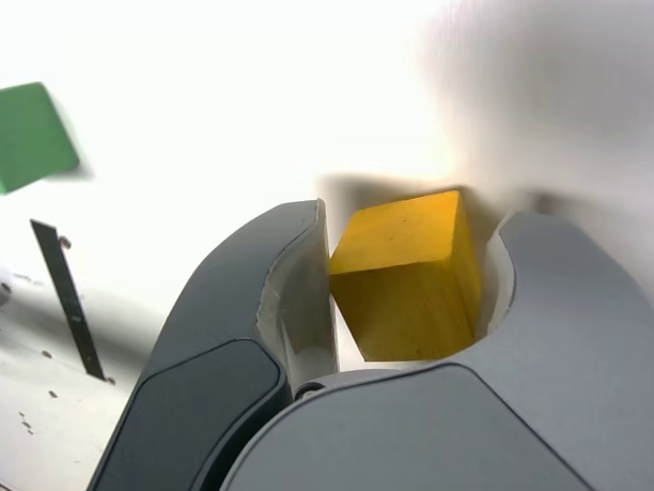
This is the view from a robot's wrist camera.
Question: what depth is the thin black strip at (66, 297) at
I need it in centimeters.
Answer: 28.6 cm or so.

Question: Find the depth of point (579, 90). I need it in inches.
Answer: Point (579, 90) sits about 4.9 in away.

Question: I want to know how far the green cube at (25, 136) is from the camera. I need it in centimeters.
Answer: About 18.6 cm.

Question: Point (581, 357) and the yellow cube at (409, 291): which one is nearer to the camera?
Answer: That would be point (581, 357).

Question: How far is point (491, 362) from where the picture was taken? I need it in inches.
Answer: It's roughly 2.5 in from the lens.

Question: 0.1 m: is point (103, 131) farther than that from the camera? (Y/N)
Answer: Y.

